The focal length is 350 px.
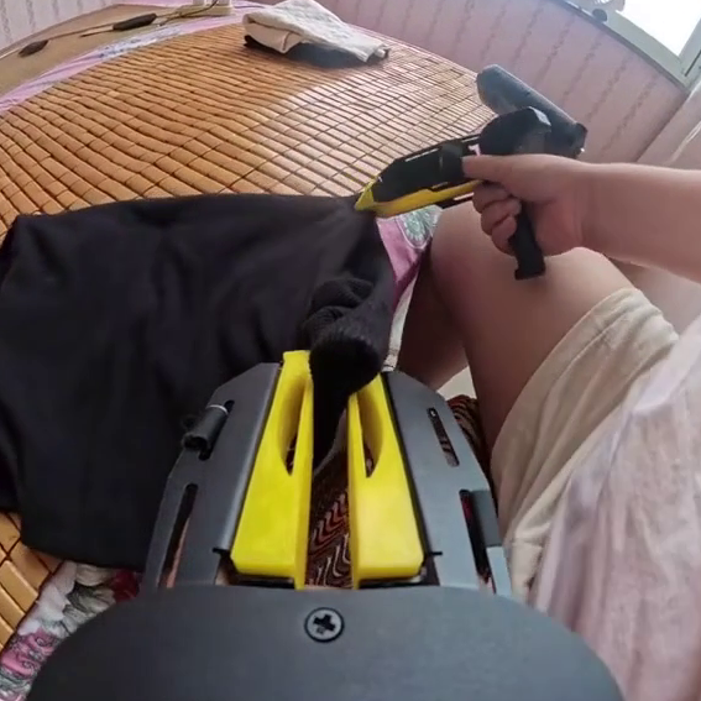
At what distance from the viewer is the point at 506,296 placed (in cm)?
31.3

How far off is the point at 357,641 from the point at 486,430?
293mm

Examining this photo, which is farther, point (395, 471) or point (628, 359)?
point (628, 359)

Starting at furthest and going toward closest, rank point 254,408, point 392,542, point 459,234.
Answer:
1. point 459,234
2. point 254,408
3. point 392,542

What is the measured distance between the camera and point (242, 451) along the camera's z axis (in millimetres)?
80

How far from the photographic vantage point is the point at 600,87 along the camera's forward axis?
1022 mm

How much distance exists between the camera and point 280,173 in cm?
42.7

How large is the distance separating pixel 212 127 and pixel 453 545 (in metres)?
0.60

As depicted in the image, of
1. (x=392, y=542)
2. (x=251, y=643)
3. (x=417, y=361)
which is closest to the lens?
(x=251, y=643)

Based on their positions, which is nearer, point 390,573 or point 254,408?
point 390,573

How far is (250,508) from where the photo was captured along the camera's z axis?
68 millimetres

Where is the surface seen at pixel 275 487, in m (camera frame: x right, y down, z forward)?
(-0.017, 0.031, 0.074)

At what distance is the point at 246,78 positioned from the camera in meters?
0.57

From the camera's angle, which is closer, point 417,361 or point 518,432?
point 518,432

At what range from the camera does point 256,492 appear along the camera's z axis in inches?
2.81

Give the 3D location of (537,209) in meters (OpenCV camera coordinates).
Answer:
(0.147, -0.110, 0.238)

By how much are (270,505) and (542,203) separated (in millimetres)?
273

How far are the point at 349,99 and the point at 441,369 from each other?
542mm

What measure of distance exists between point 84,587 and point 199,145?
550mm

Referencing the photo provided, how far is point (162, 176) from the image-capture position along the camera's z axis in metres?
0.39

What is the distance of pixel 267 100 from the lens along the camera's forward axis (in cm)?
52.5

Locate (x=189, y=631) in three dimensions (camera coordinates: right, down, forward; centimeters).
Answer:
(-2.5, 4.5, 4.1)

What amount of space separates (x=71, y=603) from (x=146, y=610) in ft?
0.93
